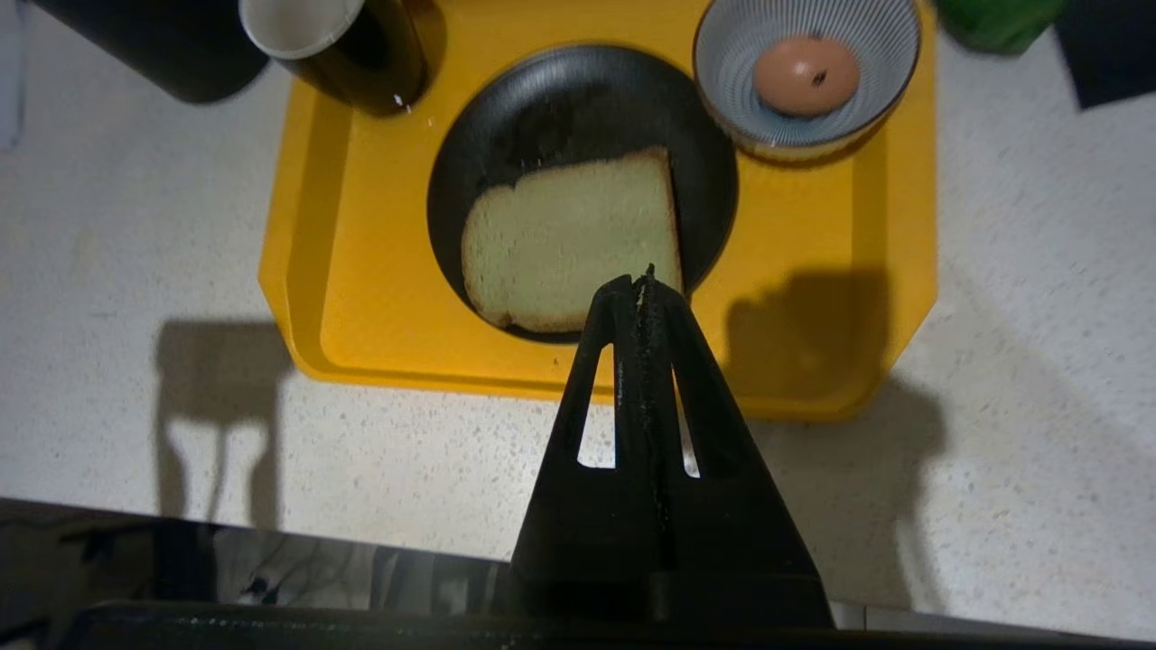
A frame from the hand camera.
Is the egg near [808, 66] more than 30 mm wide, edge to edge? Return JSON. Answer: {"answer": true}
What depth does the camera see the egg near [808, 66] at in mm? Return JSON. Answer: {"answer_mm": 320}
